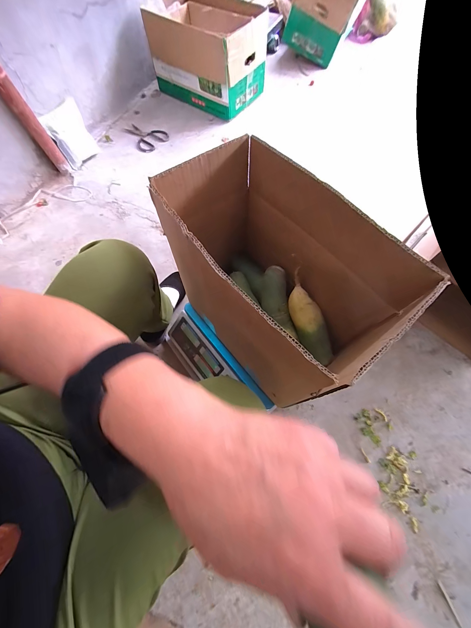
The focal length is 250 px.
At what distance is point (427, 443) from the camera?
633 millimetres

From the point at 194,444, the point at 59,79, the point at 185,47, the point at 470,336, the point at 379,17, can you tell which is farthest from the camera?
the point at 379,17

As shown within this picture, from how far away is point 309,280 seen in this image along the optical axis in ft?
1.542

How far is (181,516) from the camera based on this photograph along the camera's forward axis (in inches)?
4.78

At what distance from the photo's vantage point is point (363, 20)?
1426 mm

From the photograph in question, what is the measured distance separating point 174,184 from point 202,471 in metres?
0.361

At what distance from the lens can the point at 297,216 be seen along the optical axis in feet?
1.382

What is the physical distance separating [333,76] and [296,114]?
0.817ft

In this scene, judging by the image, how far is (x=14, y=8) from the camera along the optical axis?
31.30 inches

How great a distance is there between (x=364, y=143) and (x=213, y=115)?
2.909 feet

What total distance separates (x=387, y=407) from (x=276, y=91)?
166.2 cm

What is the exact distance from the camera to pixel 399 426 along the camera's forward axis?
0.651 m

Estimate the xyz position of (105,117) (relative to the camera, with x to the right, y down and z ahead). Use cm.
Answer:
(-63.6, -96.5, 121.5)

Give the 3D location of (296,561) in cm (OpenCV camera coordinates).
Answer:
(2.5, 10.1, 10.1)

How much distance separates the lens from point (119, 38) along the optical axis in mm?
1098

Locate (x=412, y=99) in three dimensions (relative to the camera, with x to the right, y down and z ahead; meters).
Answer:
(0.969, -1.169, 1.352)

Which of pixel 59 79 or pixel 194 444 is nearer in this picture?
pixel 194 444

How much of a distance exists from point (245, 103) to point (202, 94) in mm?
208

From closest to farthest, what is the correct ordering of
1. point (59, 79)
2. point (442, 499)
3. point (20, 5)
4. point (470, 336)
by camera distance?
point (442, 499), point (470, 336), point (20, 5), point (59, 79)

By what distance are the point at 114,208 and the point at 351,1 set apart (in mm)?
1399

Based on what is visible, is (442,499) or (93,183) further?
(93,183)

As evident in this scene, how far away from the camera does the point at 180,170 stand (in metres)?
0.348

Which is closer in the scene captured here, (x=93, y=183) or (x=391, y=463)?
(x=391, y=463)
